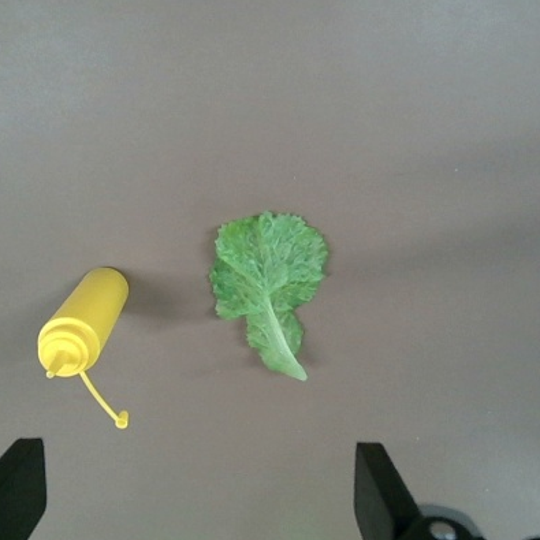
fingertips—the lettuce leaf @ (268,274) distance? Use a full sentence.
The lettuce leaf @ (268,274) sits 35.6 cm from the gripper's fingertips.
